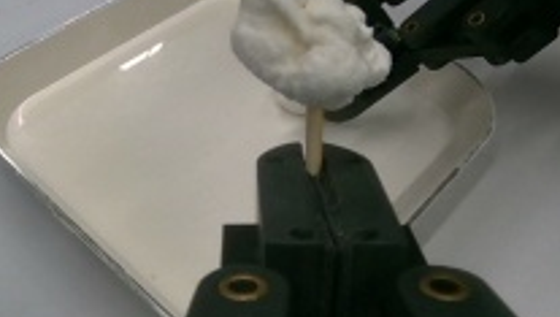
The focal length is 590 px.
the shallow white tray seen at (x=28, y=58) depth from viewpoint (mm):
214
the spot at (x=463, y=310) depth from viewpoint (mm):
69
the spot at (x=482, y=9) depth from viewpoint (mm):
185
